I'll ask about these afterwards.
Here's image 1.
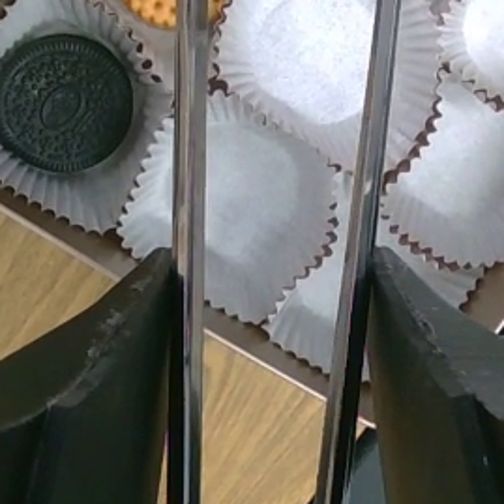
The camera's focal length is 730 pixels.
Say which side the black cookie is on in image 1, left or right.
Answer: Left
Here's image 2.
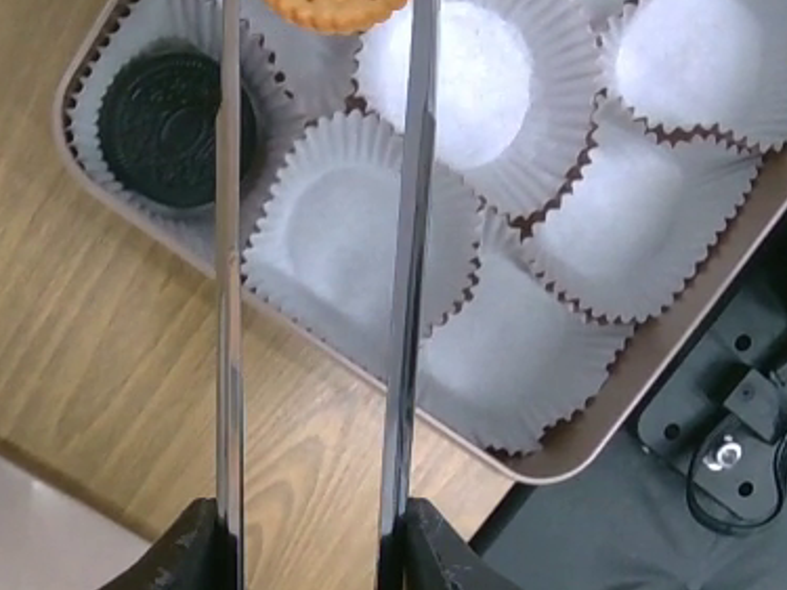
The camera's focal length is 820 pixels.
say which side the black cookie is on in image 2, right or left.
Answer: Left
